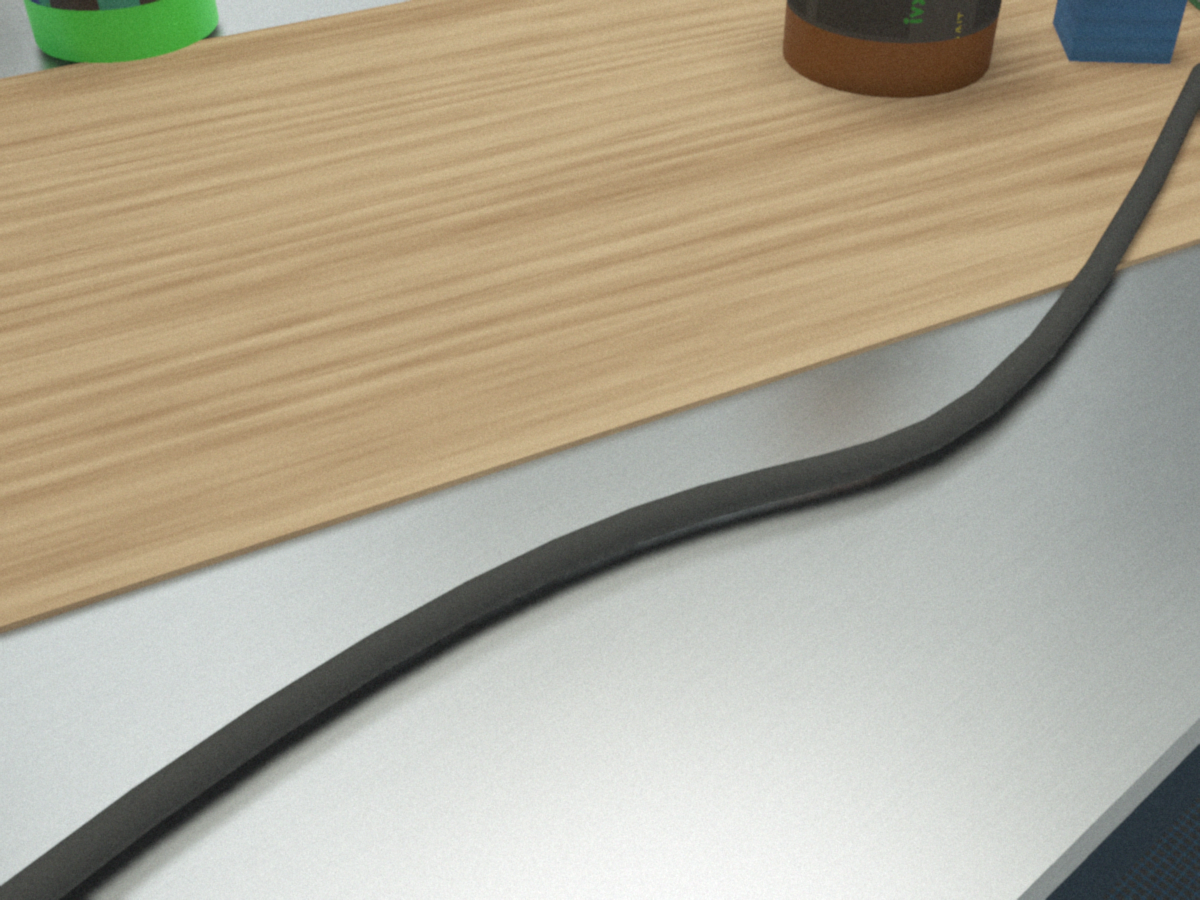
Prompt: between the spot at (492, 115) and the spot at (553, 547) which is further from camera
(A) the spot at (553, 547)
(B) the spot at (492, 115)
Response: B

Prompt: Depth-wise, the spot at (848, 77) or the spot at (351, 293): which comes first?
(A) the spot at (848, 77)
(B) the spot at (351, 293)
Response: B

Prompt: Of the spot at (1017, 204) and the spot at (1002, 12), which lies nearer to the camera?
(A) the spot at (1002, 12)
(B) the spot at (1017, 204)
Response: B

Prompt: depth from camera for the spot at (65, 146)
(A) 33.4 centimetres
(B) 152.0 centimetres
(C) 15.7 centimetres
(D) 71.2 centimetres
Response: A

